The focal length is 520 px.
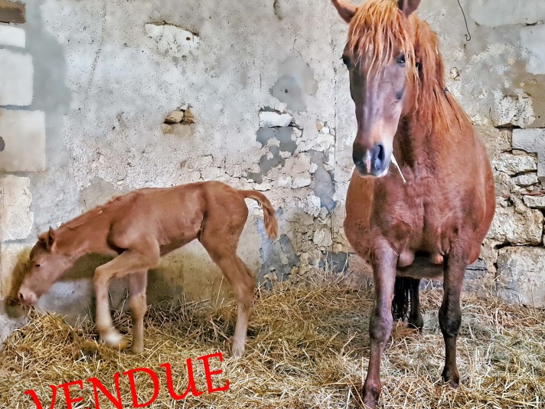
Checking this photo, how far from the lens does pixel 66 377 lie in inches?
107

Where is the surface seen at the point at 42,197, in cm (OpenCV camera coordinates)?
(-142, -4, 319)

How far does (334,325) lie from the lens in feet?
12.1

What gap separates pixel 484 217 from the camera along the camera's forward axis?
9.31 ft

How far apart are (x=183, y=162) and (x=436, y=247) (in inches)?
78.0

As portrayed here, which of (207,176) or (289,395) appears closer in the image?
(289,395)

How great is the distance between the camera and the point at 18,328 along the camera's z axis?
3.09m

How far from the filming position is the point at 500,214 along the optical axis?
408cm

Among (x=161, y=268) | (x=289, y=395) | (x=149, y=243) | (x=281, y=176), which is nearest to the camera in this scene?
(x=289, y=395)

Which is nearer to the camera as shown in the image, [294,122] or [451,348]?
[451,348]

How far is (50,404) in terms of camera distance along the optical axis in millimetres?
2418

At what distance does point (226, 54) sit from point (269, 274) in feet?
5.85

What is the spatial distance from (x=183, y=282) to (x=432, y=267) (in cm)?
184

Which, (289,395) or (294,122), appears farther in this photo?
(294,122)

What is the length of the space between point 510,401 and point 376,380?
0.63m

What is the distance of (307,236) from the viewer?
15.2 ft

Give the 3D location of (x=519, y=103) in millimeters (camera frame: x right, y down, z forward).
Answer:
(1816, -739, 3960)

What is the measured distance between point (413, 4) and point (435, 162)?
694 mm

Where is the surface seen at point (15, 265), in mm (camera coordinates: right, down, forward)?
(-1550, 367, 3101)

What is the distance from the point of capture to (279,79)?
437 cm

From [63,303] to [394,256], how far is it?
209 centimetres

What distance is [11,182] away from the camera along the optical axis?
10.1 ft

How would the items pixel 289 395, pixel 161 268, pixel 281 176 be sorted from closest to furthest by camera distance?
pixel 289 395
pixel 161 268
pixel 281 176
